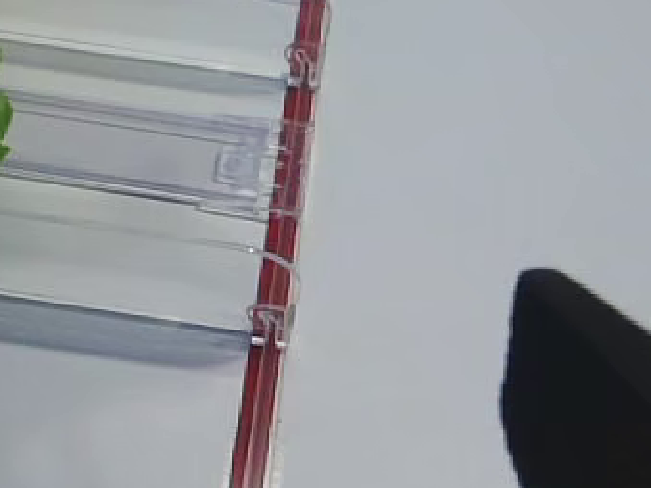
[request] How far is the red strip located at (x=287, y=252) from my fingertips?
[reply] I'd put it at 195mm.
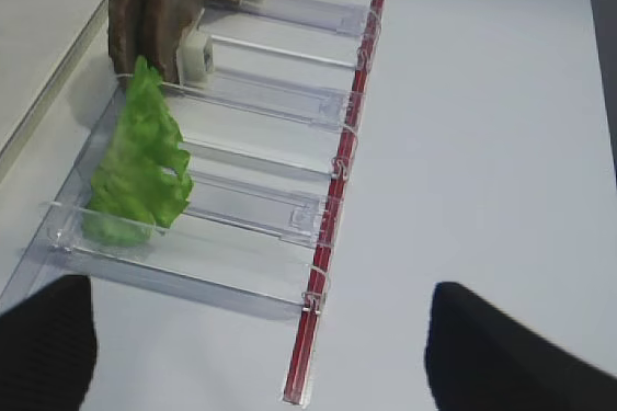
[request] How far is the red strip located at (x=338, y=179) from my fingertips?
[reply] I'd put it at 275mm.
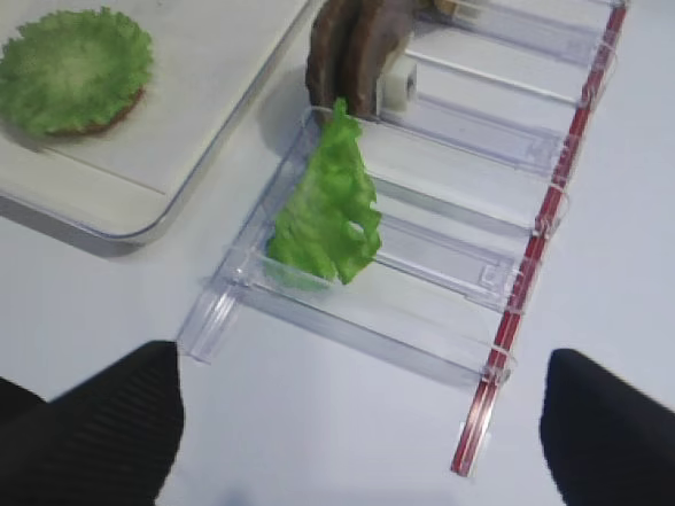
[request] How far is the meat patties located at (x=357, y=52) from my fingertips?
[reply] I'd put it at 253mm.
